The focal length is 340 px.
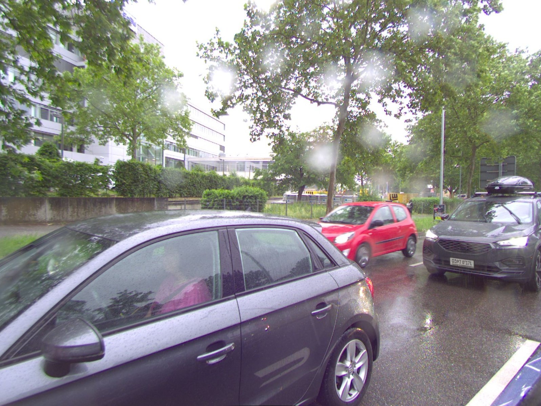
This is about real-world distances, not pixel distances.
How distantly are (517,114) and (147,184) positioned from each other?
22.7 m

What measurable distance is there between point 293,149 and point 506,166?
1895 cm

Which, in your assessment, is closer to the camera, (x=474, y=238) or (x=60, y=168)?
(x=474, y=238)

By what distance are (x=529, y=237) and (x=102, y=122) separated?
30.2 metres

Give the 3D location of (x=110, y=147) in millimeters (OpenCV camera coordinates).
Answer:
(-24845, -8355, 51530)

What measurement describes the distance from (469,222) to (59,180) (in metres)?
16.5

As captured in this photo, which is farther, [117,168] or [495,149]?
[495,149]

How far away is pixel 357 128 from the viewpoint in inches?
611

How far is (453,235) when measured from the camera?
20.0ft

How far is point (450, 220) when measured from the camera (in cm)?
705

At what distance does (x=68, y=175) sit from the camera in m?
15.7

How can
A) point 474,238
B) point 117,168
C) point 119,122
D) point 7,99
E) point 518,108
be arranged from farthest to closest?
point 119,122, point 518,108, point 117,168, point 7,99, point 474,238

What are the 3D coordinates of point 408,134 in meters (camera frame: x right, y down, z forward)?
(10.00, -4.83, 24.47)

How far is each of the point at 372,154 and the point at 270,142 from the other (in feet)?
15.5

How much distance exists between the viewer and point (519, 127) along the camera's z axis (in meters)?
22.1

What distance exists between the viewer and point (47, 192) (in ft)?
57.6

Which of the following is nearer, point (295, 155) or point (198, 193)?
point (198, 193)

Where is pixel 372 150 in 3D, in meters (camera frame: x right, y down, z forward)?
(5.38, -2.65, 17.71)

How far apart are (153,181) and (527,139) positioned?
23.0 metres

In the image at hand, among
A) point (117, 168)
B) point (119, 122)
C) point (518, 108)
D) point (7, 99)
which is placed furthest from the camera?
point (119, 122)

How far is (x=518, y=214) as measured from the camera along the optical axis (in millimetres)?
7055

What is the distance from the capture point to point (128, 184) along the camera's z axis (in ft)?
57.3

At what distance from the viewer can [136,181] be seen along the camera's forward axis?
1783 cm
